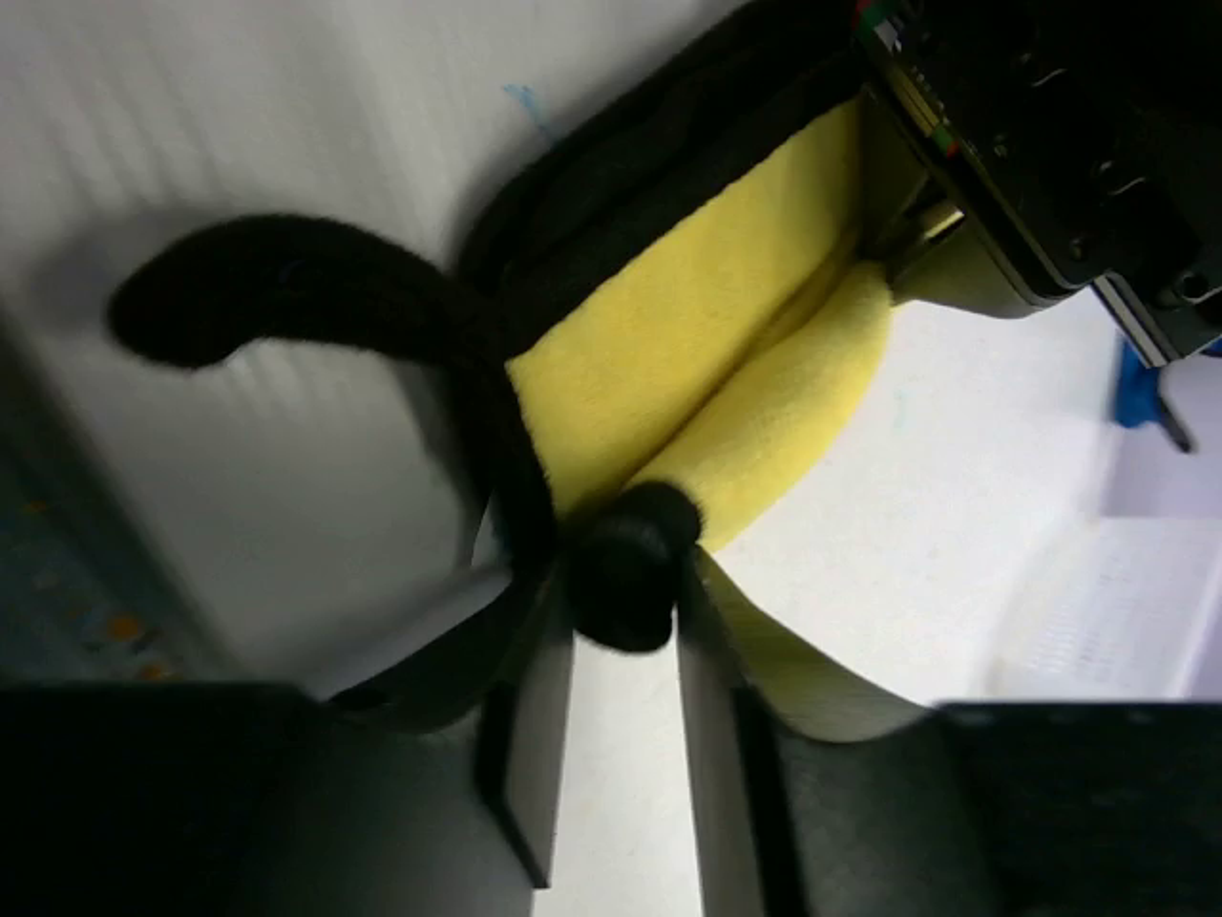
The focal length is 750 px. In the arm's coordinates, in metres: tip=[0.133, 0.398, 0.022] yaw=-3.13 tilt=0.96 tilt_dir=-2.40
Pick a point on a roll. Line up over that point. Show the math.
Roll: at (627, 566)
Going straight down, the gripper lands at: (619, 560)
Error right in the picture ~ -0.008 m
Error up in the picture ~ 0.004 m
Picture right, in the arm's axes = (cos(yaw), sin(yaw)) = (cos(-3.13), sin(-3.13)) = (-1.000, -0.012)
Picture up, in the arm's axes = (-sin(yaw), cos(yaw)) = (0.012, -1.000)
Move = error right * picture right + error up * picture up = -0.008 * (-1.000, -0.012) + 0.004 * (0.012, -1.000) = (0.008, -0.004) m
Goal = tip + move = (0.133, 0.398) + (0.008, -0.004) = (0.141, 0.394) m
Distance to move = sqrt(0.008**2 + (-0.004)**2) = 0.009 m
Lined up already (within 0.02 m)? 0.009 < 0.02, so yes
